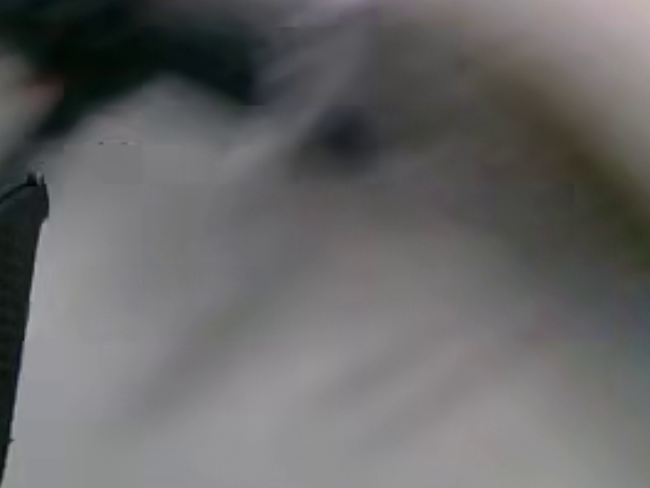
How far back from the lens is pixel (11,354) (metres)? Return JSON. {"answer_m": 0.090}
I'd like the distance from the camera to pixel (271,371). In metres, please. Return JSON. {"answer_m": 0.270}
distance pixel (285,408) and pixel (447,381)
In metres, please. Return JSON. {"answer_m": 0.048}
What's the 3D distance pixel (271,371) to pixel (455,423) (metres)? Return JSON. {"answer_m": 0.052}
